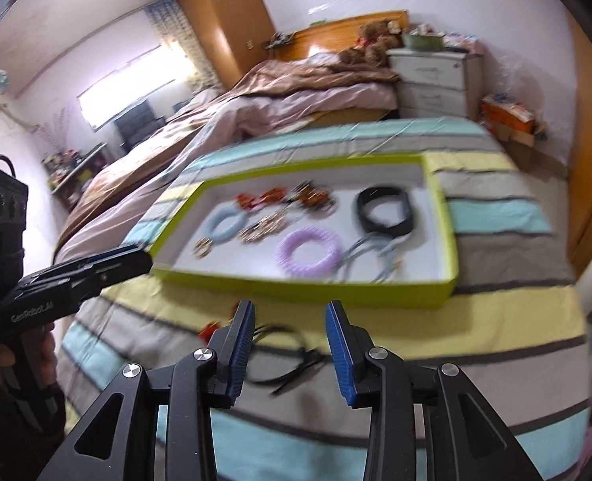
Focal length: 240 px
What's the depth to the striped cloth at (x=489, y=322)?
11.8 cm
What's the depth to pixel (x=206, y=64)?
211.1 cm
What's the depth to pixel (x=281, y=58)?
189.1 cm
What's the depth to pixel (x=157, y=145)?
120.4 cm
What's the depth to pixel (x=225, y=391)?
6.3 cm
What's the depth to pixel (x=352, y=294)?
14.7 cm
